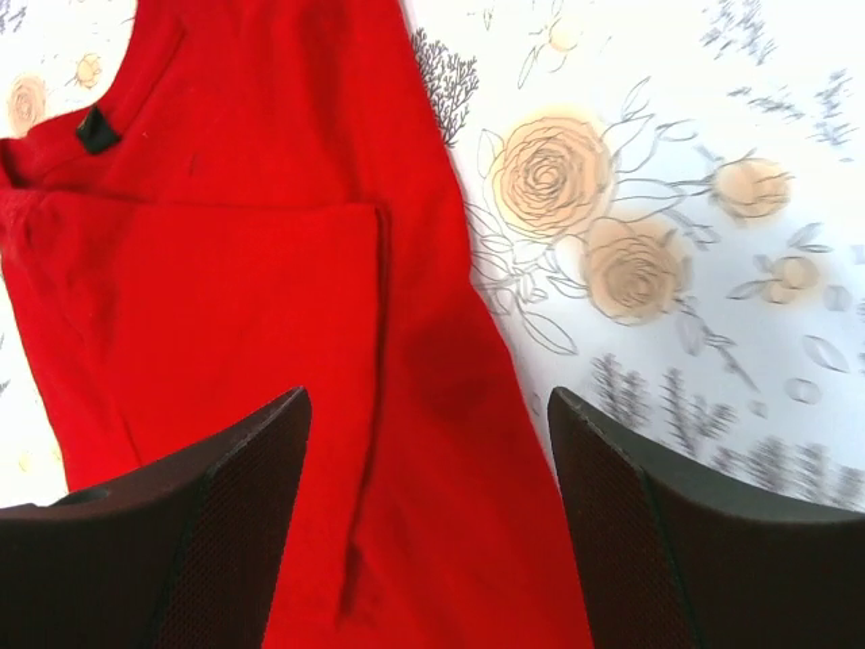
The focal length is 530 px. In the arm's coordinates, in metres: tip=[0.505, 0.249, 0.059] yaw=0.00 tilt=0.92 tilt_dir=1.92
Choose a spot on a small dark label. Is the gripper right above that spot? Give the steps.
Small dark label: pixel (97, 135)
Where the gripper would land: (468, 385)
Offset right in the picture ≈ -0.184 m
Offset up in the picture ≈ 0.107 m
Picture right, in the arm's axes = (cos(yaw), sin(yaw)) = (cos(0.00), sin(0.00)) = (1.000, 0.000)
Picture up, in the arm's axes = (-sin(yaw), cos(yaw)) = (0.000, 1.000)
Move = offset right * picture right + offset up * picture up = -0.184 * (1.000, 0.000) + 0.107 * (0.000, 1.000) = (-0.184, 0.107) m
New position = tip + move = (0.505, 0.249) + (-0.184, 0.107) = (0.321, 0.356) m
Length of the move = sqrt((-0.184)^2 + 0.107^2) = 0.213 m
Lined up (within 0.02 m)? 0.213 >= 0.02, so no
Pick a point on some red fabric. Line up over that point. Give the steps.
Red fabric: pixel (265, 242)
Where the gripper would land: (468, 385)
Offset right in the picture ≈ -0.084 m
Offset up in the picture ≈ 0.051 m
Picture right, in the arm's axes = (cos(yaw), sin(yaw)) = (cos(0.00), sin(0.00)) = (1.000, 0.000)
Picture up, in the arm's axes = (-sin(yaw), cos(yaw)) = (0.000, 1.000)
Move = offset right * picture right + offset up * picture up = -0.084 * (1.000, 0.000) + 0.051 * (0.000, 1.000) = (-0.084, 0.051) m
New position = tip + move = (0.505, 0.249) + (-0.084, 0.051) = (0.421, 0.300) m
Length of the move = sqrt((-0.084)^2 + 0.051^2) = 0.098 m
Lined up before the move (within 0.02 m)? 0.098 >= 0.02, so no
